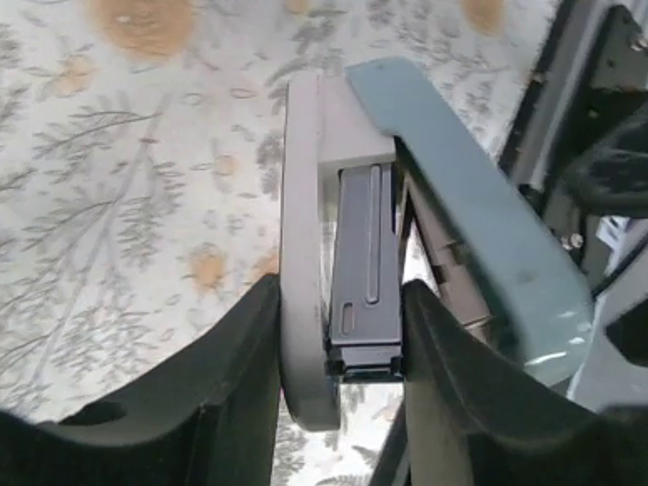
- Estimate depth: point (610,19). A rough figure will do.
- 47 centimetres.
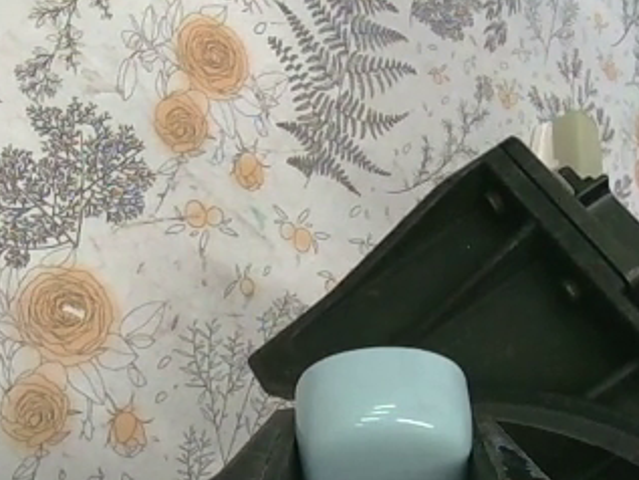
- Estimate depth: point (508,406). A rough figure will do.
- 17 centimetres.
